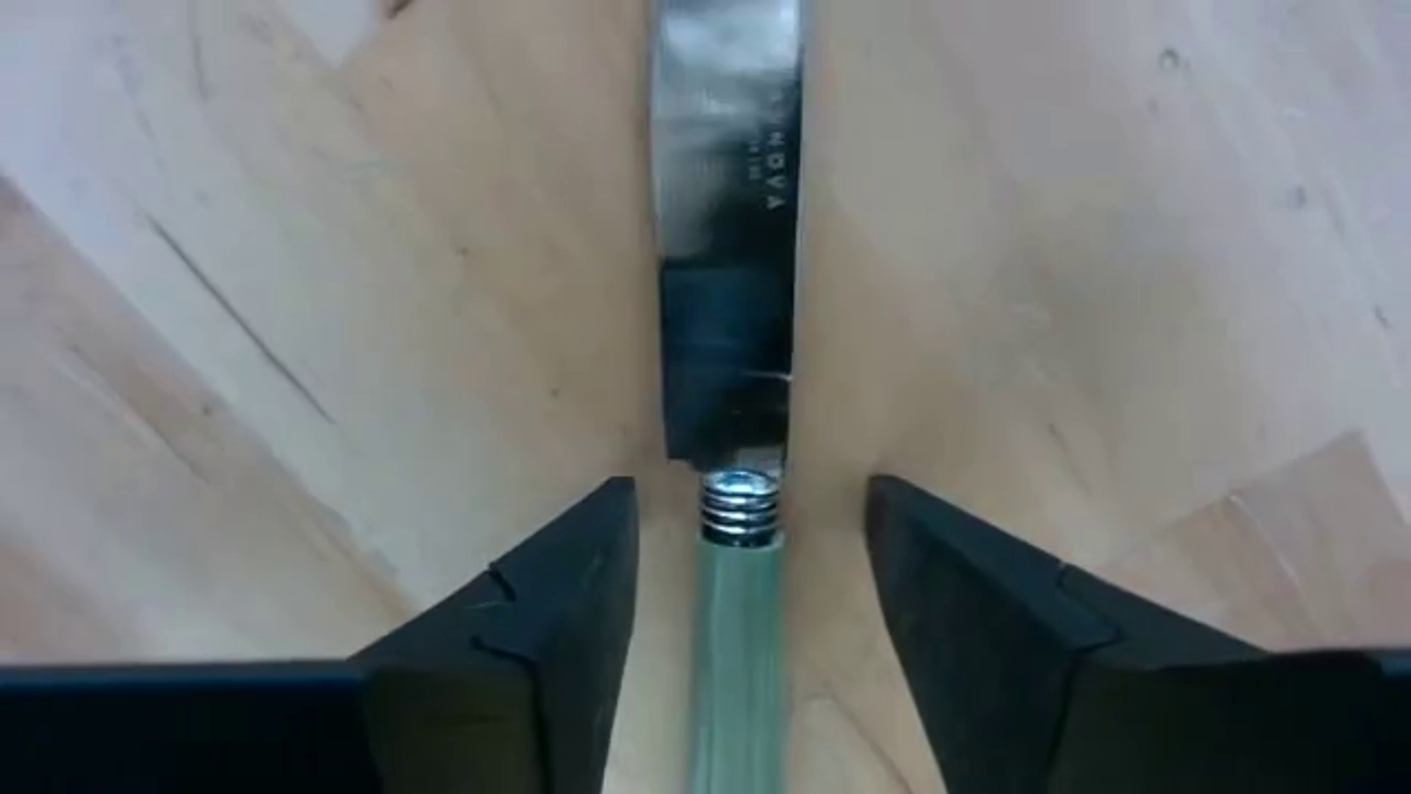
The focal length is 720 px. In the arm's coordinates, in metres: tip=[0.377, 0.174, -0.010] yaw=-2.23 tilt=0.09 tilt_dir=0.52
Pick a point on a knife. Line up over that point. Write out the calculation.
Knife: at (728, 290)
Where the gripper would land: (770, 514)
Gap right in the picture ≈ -0.007 m
Gap up in the picture ≈ 0.036 m
Picture right, in the arm's axes = (cos(yaw), sin(yaw)) = (cos(-2.23), sin(-2.23)) = (-0.612, -0.790)
Picture up, in the arm's axes = (-sin(yaw), cos(yaw)) = (0.790, -0.612)
Move = gap right × picture right + gap up × picture up = -0.007 × (-0.612, -0.790) + 0.036 × (0.790, -0.612) = (0.033, -0.017) m
Goal = tip + move = (0.377, 0.174) + (0.033, -0.017) = (0.410, 0.157) m
Distance to move = √(0.033² + (-0.017)²) = 0.037 m
Lined up before moving (within 0.02 m)? 0.037 ≥ 0.02, so no
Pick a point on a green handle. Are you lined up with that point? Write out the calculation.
Green handle: at (739, 664)
Where the gripper would land: (770, 514)
Gap right in the picture ≈ -0.004 m
Gap up in the picture ≈ -0.019 m
Picture right, in the arm's axes = (cos(yaw), sin(yaw)) = (cos(-2.23), sin(-2.23)) = (-0.612, -0.790)
Picture up, in the arm's axes = (-sin(yaw), cos(yaw)) = (0.790, -0.612)
Move = gap right × picture right + gap up × picture up = -0.004 × (-0.612, -0.790) + (-0.019) × (0.790, -0.612) = (-0.013, 0.015) m
Goal = tip + move = (0.377, 0.174) + (-0.013, 0.015) = (0.364, 0.189) m
Distance to move = √((-0.013)² + 0.015²) = 0.01985 m
Lined up (within 0.02 m)? 0.01985 < 0.02, so yes
